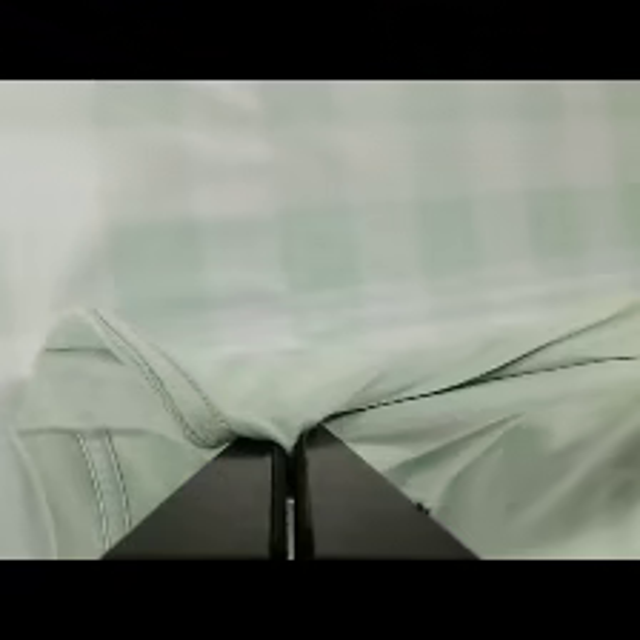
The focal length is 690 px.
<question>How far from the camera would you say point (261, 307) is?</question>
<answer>Roughly 305mm.</answer>
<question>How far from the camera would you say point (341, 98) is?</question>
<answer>Roughly 327mm.</answer>
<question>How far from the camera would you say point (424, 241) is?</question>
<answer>Roughly 346mm.</answer>
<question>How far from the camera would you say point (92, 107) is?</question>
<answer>Roughly 276mm.</answer>
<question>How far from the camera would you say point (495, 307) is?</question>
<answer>Roughly 365mm.</answer>
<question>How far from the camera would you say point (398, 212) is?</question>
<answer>Roughly 340mm.</answer>
